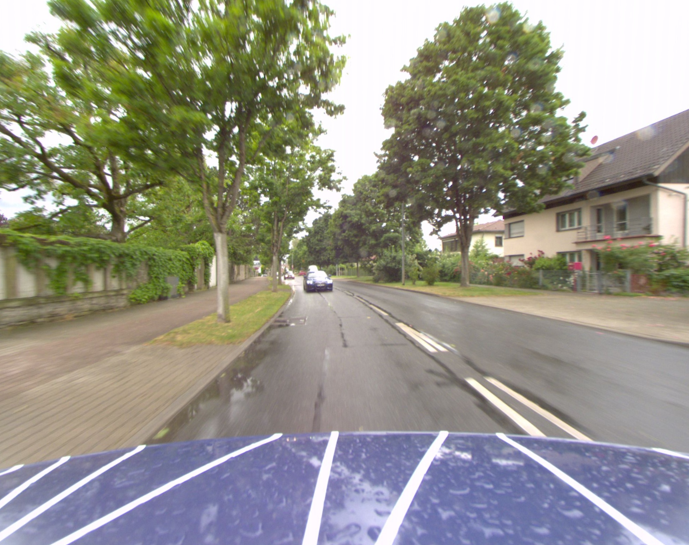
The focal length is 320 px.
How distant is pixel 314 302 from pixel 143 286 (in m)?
7.45

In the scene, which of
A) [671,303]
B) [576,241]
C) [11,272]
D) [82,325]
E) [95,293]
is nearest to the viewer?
[11,272]

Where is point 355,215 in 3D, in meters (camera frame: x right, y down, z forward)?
(1.04, -5.76, 32.88)

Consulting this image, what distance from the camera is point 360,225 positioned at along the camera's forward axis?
3427cm

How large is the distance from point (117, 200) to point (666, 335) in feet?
56.8

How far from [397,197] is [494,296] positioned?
268 inches

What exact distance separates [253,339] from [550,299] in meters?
12.3

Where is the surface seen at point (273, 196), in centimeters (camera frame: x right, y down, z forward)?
(-425, -446, 1892)

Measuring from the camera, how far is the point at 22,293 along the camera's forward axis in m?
7.43

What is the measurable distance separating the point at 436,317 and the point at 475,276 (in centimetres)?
1905

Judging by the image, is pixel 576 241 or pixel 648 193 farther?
pixel 576 241

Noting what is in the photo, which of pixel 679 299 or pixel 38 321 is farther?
pixel 679 299

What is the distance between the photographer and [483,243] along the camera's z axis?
122ft

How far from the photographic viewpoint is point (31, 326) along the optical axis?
751cm

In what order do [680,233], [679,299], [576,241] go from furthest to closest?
[576,241], [680,233], [679,299]

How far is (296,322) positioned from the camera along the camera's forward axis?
33.3ft

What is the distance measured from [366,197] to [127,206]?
22.0 metres

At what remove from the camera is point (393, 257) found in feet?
88.1

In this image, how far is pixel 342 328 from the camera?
29.2 ft

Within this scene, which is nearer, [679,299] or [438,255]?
[679,299]

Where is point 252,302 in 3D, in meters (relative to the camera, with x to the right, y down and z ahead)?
(-4.29, 1.38, 14.73)

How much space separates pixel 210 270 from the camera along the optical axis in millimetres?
20112

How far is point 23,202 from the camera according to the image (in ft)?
37.2
